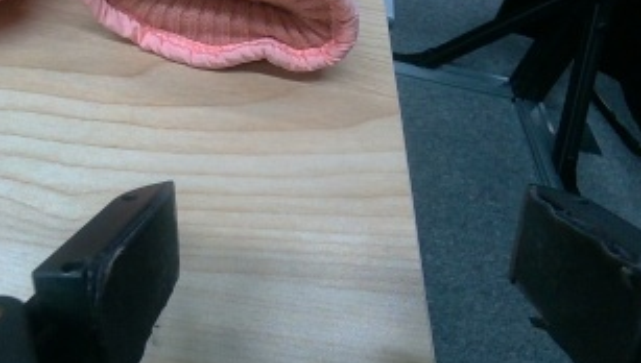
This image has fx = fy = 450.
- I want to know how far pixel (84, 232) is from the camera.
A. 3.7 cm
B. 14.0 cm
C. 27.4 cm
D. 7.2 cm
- D
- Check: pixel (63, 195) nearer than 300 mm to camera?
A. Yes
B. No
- A
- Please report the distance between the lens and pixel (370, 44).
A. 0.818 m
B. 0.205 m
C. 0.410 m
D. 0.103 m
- B
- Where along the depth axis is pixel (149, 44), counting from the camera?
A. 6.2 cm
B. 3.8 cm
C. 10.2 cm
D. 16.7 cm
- D
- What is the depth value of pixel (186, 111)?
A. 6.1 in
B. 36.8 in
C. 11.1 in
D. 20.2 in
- A
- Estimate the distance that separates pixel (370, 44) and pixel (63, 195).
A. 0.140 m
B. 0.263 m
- A
